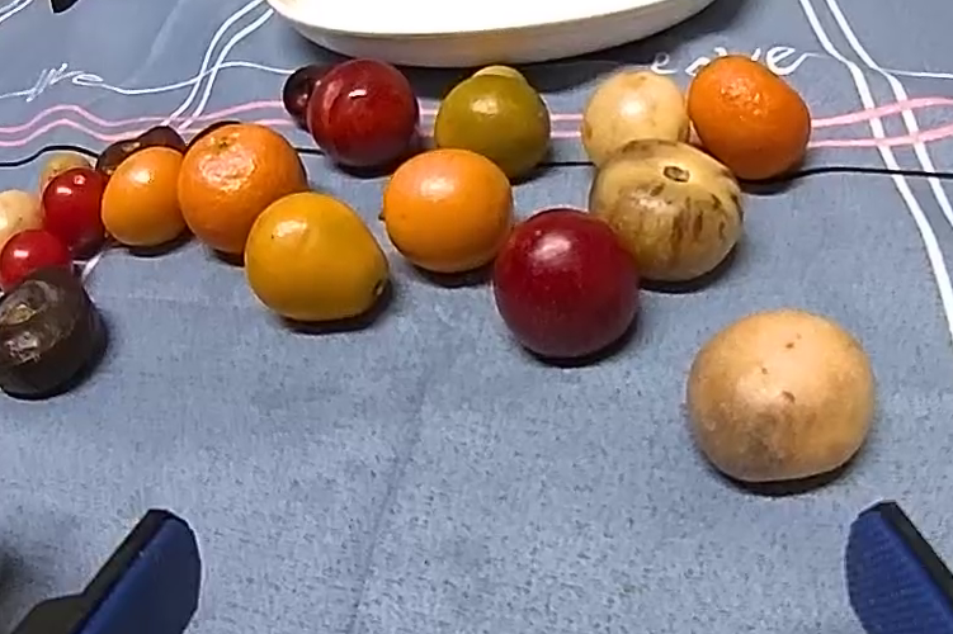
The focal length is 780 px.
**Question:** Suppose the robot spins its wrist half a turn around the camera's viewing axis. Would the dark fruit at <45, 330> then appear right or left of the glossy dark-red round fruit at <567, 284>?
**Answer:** Right.

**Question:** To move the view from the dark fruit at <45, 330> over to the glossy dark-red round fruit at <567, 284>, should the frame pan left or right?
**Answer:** Right.

